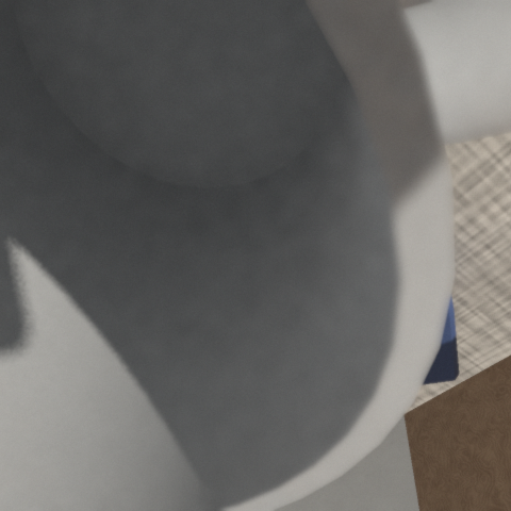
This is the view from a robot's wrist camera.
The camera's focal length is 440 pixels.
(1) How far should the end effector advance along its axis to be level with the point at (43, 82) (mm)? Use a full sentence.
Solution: To be level with the point at (43, 82), the gripper must still advance 19 millimeters.
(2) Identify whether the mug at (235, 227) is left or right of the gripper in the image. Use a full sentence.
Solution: Aligning the TCP with the mug at (235, 227) requires a shift to the left.
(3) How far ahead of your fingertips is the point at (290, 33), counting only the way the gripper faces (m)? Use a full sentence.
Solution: The remaining forward travel before the fingers are even with the point at (290, 33) is 0.019 meters.
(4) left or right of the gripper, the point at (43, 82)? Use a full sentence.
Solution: The lateral correction needed for the point at (43, 82) is to the left.
